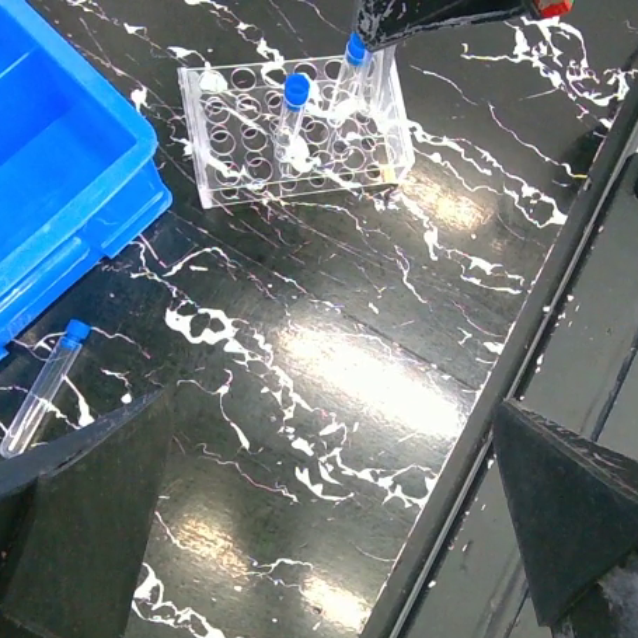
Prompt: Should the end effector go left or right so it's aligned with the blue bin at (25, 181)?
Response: Left.

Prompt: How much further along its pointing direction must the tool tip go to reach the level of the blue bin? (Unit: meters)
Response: Approximately 0.204m.

